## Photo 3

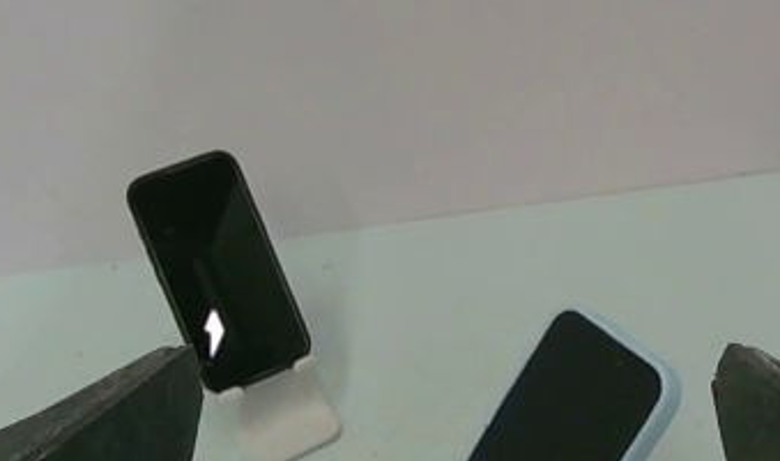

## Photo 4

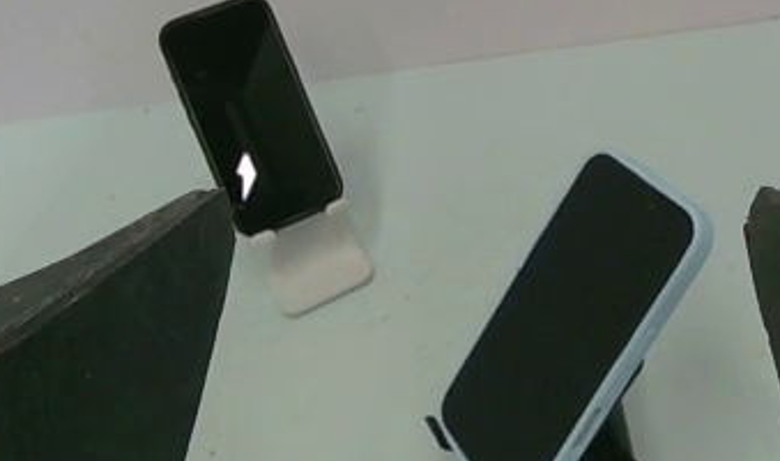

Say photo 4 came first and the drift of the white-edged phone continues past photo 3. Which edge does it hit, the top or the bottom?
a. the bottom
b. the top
a
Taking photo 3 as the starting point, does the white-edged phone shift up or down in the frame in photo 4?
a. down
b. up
b
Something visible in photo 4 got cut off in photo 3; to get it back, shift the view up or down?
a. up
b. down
b
